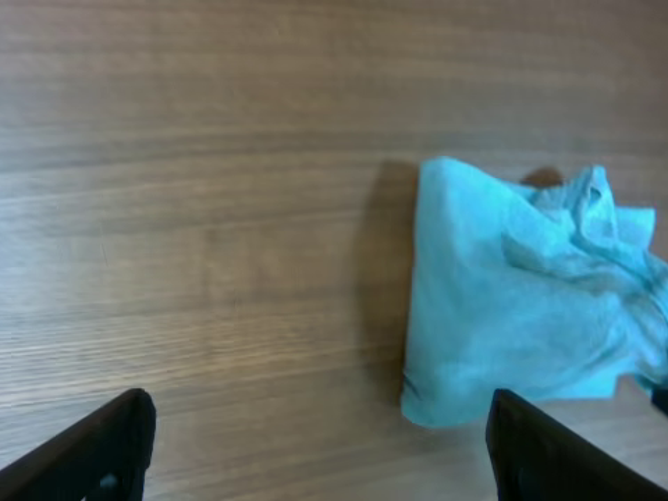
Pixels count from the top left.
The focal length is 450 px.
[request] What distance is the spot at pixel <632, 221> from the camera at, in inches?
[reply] 14.7 in.
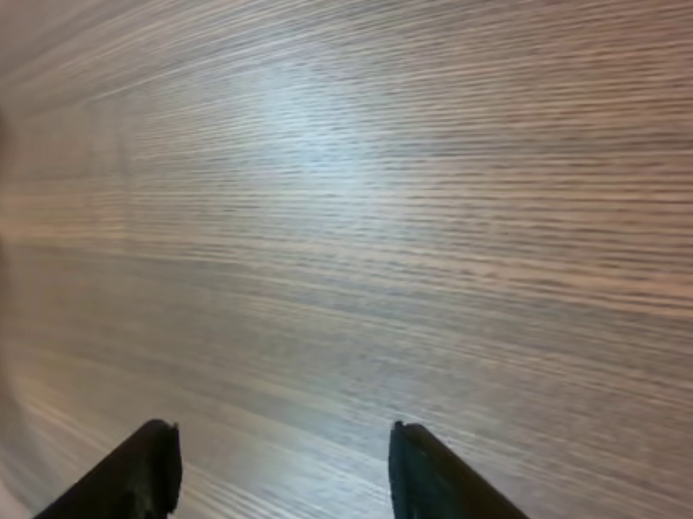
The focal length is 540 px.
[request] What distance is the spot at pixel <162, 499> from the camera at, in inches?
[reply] 3.4 in.
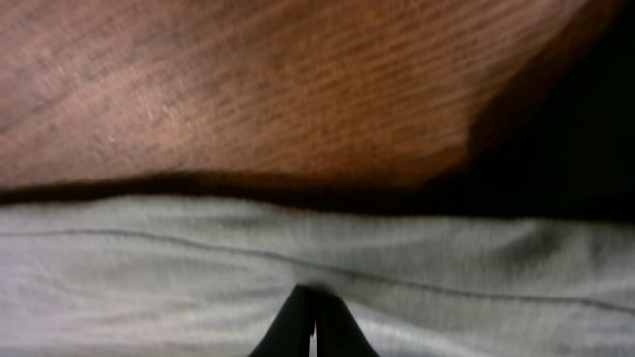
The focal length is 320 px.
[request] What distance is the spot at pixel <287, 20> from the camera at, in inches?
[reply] 2.5 in.
